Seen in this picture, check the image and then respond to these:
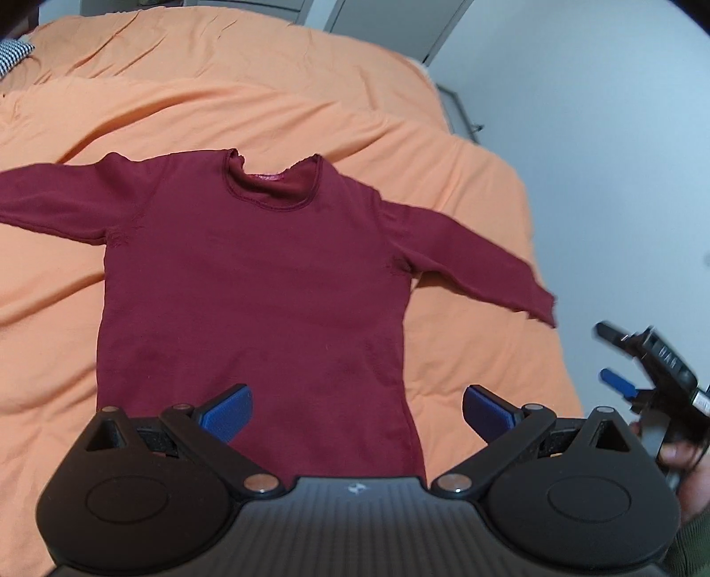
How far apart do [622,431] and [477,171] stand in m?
0.689

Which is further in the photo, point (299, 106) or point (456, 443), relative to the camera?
point (299, 106)

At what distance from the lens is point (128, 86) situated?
43.2 centimetres

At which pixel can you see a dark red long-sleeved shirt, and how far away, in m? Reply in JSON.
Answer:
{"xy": [252, 284], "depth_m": 0.386}

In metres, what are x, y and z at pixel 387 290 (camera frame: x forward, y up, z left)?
(0.448, 0.018, -0.046)

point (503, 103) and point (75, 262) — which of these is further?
point (503, 103)

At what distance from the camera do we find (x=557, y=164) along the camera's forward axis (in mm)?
1284

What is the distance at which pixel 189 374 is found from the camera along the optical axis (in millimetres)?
307

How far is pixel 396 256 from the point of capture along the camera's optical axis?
0.469 metres

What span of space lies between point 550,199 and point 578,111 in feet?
1.627

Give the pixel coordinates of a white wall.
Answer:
[621, 155]

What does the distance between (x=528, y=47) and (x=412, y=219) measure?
6.352 feet

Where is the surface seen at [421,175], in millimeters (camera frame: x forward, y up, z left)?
(580, 239, -129)

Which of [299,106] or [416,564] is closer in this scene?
[416,564]

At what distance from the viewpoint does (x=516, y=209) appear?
2.164ft

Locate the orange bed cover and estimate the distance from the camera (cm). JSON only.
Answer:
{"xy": [266, 102], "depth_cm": 52.9}

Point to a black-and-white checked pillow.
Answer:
(13, 55)

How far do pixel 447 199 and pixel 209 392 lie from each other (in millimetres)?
500

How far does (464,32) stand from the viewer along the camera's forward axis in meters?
1.666

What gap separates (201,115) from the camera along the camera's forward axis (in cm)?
46.9

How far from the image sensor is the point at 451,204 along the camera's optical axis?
0.565 metres
